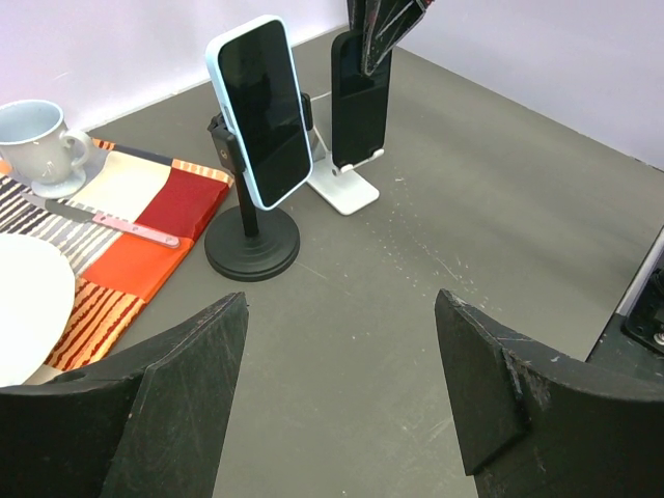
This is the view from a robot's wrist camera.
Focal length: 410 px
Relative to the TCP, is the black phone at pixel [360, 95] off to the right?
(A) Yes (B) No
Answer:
A
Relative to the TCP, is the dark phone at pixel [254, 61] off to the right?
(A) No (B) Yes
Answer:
A
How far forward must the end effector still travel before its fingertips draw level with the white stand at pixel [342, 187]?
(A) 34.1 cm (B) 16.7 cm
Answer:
A
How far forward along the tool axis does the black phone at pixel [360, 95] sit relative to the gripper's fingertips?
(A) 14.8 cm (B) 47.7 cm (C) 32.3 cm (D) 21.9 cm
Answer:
C
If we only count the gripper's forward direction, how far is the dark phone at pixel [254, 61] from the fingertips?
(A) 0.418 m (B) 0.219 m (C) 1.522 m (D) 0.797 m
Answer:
B
